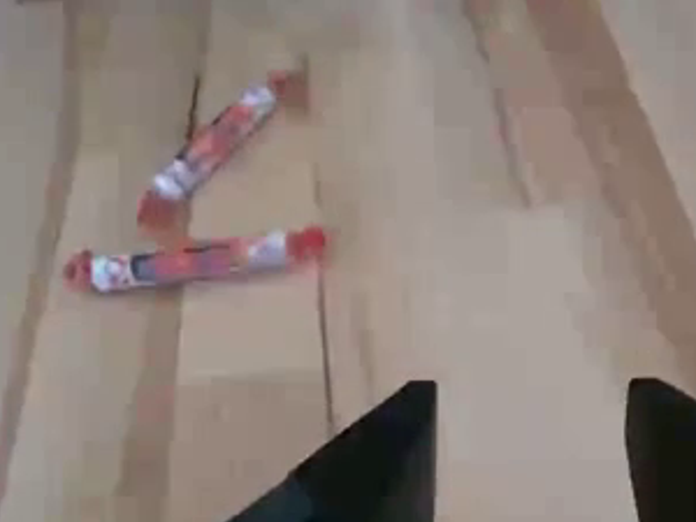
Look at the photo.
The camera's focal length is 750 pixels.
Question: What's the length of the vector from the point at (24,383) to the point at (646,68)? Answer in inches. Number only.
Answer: 10.3

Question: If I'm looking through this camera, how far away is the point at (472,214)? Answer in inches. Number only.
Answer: 10.6

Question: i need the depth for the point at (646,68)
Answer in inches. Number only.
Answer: 12.2

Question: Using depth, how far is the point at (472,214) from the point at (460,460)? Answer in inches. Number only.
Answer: 3.7

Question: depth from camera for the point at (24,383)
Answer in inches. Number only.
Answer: 9.6

